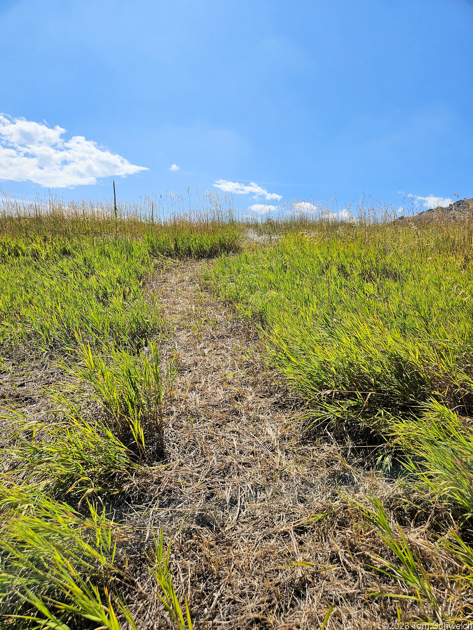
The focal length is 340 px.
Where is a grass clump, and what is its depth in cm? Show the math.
Pixel: (130, 394)
Edge pixels: (108, 349), (159, 455)
Size in pixels = √((159 - 108)² + (455 - 349)²) = 118 px
Actual size ≈ 50.0 cm
Distance = focal length × actual size / size in pixels = 340 × 50.0 / 118 = 144.1 cm
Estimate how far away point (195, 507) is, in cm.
117.4
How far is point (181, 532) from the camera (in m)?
1.093
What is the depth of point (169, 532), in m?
1.090
